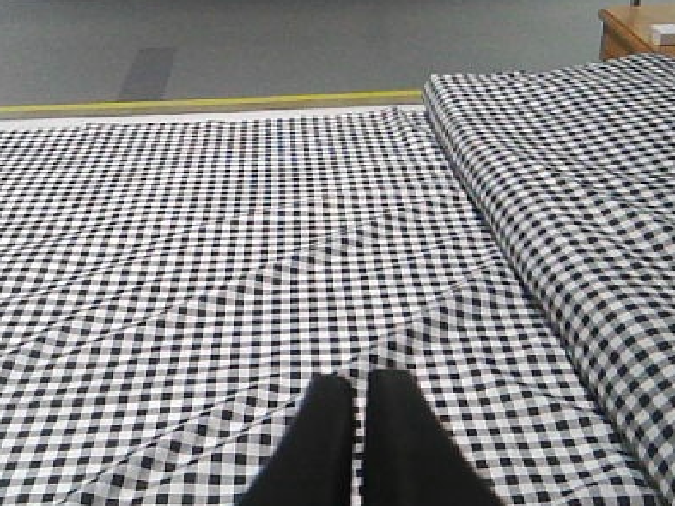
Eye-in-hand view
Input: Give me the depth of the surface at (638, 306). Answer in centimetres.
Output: 78.5 centimetres
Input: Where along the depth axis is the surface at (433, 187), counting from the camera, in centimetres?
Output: 121.2 centimetres
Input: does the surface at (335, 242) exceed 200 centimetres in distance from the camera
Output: No
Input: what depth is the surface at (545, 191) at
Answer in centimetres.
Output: 101.9 centimetres
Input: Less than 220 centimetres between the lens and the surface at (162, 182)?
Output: Yes
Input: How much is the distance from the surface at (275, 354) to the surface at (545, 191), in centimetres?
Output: 38.8 centimetres
